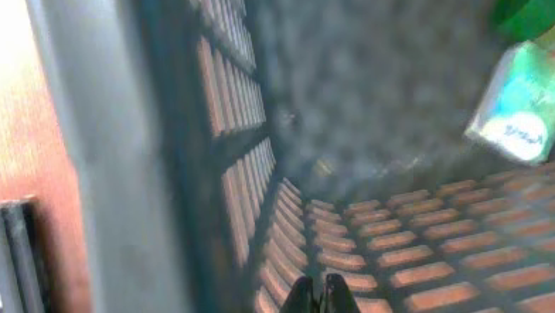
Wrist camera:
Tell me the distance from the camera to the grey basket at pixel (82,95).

85 mm

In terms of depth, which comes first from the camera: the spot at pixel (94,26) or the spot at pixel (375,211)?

the spot at pixel (94,26)

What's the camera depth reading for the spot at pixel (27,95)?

353 mm

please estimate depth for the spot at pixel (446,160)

339 mm

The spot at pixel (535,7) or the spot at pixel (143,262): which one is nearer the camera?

the spot at pixel (143,262)

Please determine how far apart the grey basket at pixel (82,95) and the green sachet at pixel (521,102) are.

309 mm

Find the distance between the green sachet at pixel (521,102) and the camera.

311 mm

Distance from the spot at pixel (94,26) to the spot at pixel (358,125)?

269 mm

